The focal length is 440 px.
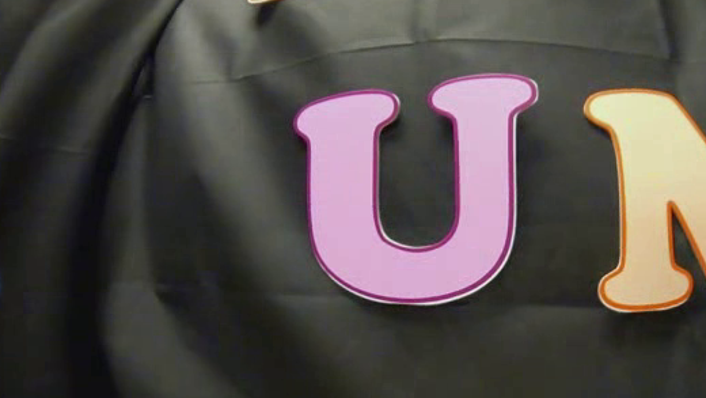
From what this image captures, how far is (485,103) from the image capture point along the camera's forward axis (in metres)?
0.483

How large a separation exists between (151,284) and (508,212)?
58.8 centimetres

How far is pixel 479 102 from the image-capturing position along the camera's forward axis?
486 millimetres

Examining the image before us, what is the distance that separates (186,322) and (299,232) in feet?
0.873

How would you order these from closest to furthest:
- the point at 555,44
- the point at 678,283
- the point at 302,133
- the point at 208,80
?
the point at 678,283, the point at 555,44, the point at 302,133, the point at 208,80

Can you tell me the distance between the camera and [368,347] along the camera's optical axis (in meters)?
0.502

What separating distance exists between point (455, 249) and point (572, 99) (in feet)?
0.826

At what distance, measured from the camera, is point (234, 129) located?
67.3cm

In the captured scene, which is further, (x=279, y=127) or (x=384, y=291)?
(x=279, y=127)

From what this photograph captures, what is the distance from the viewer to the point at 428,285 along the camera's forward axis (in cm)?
48.0

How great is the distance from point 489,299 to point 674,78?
401 mm

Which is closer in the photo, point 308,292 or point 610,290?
point 610,290

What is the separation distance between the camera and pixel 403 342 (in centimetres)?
48.3

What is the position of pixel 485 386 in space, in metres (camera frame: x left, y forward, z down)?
(-0.145, 0.435, 0.243)

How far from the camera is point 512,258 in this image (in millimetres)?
448

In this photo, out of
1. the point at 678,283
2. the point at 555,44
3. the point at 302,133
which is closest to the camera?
the point at 678,283

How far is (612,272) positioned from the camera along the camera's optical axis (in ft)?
1.302

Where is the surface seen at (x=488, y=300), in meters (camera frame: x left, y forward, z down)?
(-0.148, 0.449, 0.127)

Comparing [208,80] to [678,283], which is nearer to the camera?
[678,283]

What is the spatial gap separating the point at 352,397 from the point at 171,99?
0.675 m

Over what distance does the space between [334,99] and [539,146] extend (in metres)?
0.284

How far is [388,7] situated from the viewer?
24.88 inches

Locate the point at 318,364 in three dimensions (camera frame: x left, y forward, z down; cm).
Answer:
(5.4, 52.9, 23.9)
